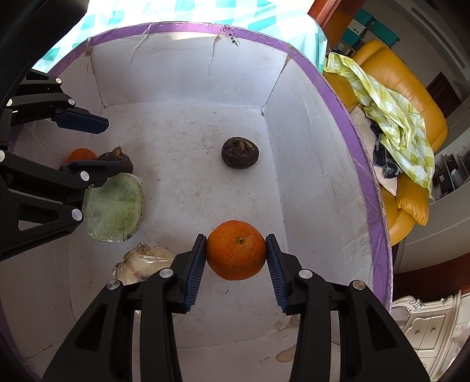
<question>I need to know whether the small dark fruit near x=240, y=153 is too wide for fingers that open to 0.09 metres. Is it? Reply YES or NO.</question>
<answer>NO.</answer>
<question>Which 3D move takes the large orange near x=235, y=247 to the small dark fruit near x=240, y=153, stated as camera left/right, up/down and forward/back distances?</question>
<answer>Right by 0.00 metres, then up by 0.07 metres, then forward by 0.08 metres.</answer>
